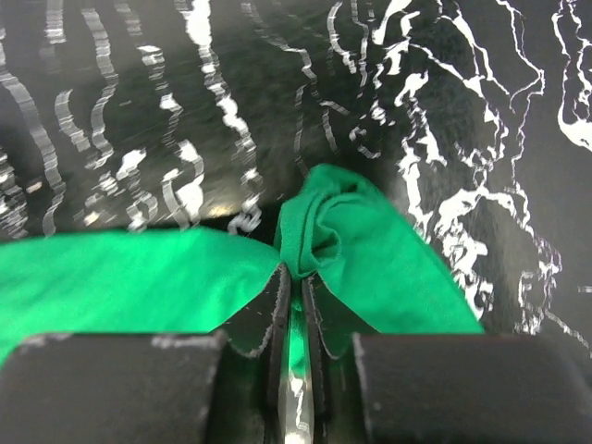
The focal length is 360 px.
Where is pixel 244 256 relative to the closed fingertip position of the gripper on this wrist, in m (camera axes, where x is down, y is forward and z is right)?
(0.001, 0.091, -0.035)

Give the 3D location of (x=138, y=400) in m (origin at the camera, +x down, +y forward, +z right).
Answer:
(0.015, 0.031, -0.014)

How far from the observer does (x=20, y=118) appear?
9.96 inches

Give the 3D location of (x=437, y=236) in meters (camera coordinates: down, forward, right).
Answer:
(0.007, 0.229, 0.087)

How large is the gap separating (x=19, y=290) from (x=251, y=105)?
0.701 ft

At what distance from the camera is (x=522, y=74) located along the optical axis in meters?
0.20

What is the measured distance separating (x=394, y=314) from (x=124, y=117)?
8.73 inches

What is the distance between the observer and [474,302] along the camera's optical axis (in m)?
0.23

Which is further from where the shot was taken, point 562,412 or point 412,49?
point 412,49

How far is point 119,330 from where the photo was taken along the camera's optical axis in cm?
25.3

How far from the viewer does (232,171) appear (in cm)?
23.9

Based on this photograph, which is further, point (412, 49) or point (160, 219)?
point (160, 219)

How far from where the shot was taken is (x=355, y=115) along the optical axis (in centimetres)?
22.1

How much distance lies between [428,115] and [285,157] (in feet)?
0.30

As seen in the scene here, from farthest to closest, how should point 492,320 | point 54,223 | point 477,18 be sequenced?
point 54,223 > point 492,320 > point 477,18

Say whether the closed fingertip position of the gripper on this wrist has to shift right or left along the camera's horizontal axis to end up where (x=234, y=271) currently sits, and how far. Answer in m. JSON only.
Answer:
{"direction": "left", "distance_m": 0.042}

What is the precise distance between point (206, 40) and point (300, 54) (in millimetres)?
60

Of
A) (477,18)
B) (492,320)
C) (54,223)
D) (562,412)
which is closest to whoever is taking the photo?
(562,412)

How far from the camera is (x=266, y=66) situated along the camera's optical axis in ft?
0.73

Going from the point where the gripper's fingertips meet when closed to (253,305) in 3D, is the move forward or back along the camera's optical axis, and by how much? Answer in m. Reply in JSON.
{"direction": "back", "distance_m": 0.048}

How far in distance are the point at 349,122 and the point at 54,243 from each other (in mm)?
226

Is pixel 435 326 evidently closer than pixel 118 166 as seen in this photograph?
Yes

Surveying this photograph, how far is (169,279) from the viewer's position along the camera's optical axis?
251 mm

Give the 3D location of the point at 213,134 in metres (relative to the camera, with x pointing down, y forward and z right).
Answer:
(-0.060, 0.236, -0.056)

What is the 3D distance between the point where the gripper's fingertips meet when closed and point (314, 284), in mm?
25

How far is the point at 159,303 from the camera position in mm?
253

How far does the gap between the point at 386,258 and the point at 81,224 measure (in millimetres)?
218
